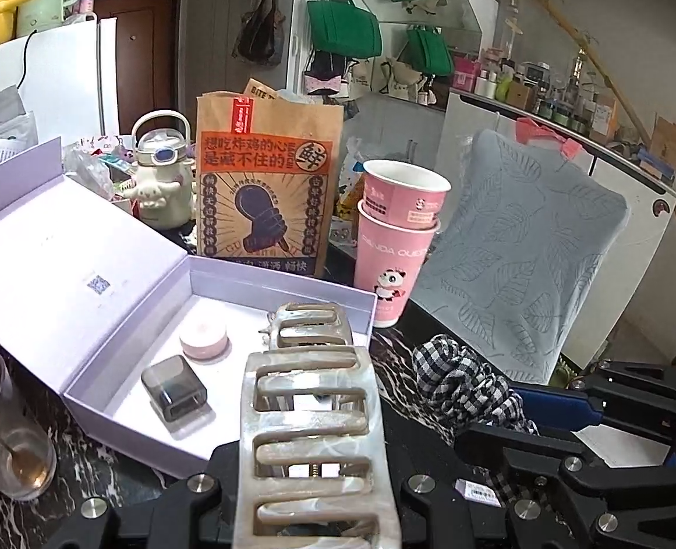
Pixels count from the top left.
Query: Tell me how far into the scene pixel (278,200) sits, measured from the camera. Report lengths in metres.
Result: 0.382 metres
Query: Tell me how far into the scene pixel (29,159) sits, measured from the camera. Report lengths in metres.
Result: 0.284 metres
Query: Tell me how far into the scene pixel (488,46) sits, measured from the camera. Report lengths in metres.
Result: 1.563 metres
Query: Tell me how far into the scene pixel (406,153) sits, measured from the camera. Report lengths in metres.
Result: 2.254 metres
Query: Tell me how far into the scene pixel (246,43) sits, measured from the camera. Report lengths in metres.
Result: 1.859 metres
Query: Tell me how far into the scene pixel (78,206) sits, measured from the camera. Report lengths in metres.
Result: 0.332 metres
